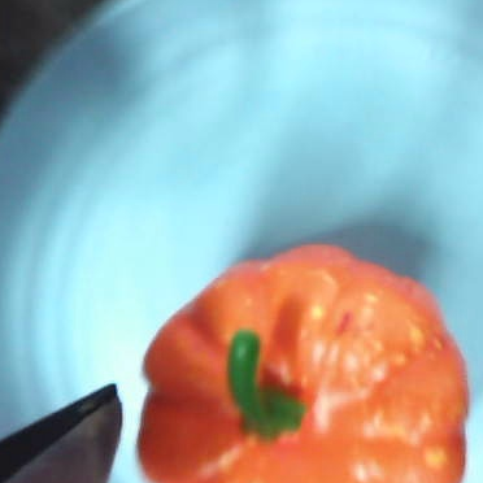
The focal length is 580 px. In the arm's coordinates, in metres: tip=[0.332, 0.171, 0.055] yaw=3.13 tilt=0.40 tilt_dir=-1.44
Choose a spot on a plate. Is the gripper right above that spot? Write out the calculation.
Plate: at (444, 126)
Where the gripper would land: (311, 399)
Offset right in the picture ≈ 0.035 m
Offset up in the picture ≈ 0.072 m
Picture right, in the arm's axes = (cos(yaw), sin(yaw)) = (cos(3.13), sin(3.13)) = (-1.000, 0.012)
Picture up, in the arm's axes = (-sin(yaw), cos(yaw)) = (-0.012, -1.000)
Move = offset right × picture right + offset up × picture up = 0.035 × (-1.000, 0.012) + 0.072 × (-0.012, -1.000) = (-0.036, -0.072) m
New position = tip + move = (0.332, 0.171) + (-0.036, -0.072) = (0.296, 0.099) m
Length of the move = √((-0.036)² + (-0.072)²) = 0.080 m
Lined up (within 0.02 m)? 0.080 ≥ 0.02, so no
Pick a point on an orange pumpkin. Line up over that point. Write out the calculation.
Orange pumpkin: at (322, 440)
Where the gripper would land: (311, 399)
Offset right in the picture ≈ 0.003 m
Offset up in the picture ≈ -0.007 m
Picture right, in the arm's axes = (cos(yaw), sin(yaw)) = (cos(3.13), sin(3.13)) = (-1.000, 0.012)
Picture up, in the arm's axes = (-sin(yaw), cos(yaw)) = (-0.012, -1.000)
Move = offset right × picture right + offset up × picture up = 0.003 × (-1.000, 0.012) + (-0.007) × (-0.012, -1.000) = (-0.003, 0.007) m
New position = tip + move = (0.332, 0.171) + (-0.003, 0.007) = (0.329, 0.178) m
Length of the move = √((-0.003)² + 0.007²) = 0.008 m
Lined up already (within 0.02 m)? 0.008 < 0.02, so yes
